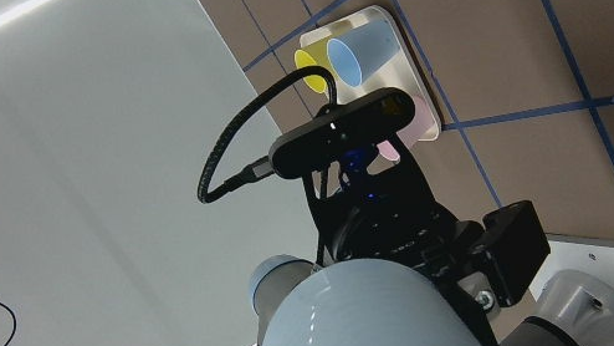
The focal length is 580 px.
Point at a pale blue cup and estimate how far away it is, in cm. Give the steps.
Position in the image: (363, 49)
Opposite edges: (353, 29), (374, 71)
Size in pixels = sqrt((374 - 353)^2 + (71 - 29)^2) = 47 px
Physical size: about 6.5 cm
Distance from the camera = focal length * physical size / size in pixels = 580 * 6.5 / 47 = 80.2 cm
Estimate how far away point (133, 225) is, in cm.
199.3
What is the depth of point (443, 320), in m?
0.18
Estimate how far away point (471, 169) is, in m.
0.90
